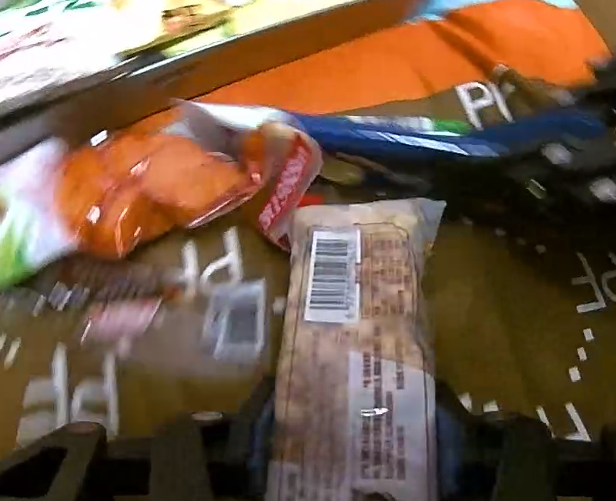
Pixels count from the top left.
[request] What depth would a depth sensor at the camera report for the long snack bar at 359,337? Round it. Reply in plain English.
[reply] I'd say 0.14 metres.
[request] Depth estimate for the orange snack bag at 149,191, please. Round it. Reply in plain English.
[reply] Looks like 0.19 metres.
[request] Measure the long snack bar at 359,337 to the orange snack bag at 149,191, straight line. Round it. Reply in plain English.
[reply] Around 0.09 metres.
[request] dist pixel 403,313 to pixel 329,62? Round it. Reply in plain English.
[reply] ~0.17 metres
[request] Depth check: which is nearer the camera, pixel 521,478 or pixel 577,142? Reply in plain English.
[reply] Pixel 521,478, it seems.
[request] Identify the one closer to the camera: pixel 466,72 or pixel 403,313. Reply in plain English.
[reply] Pixel 403,313 is closer.
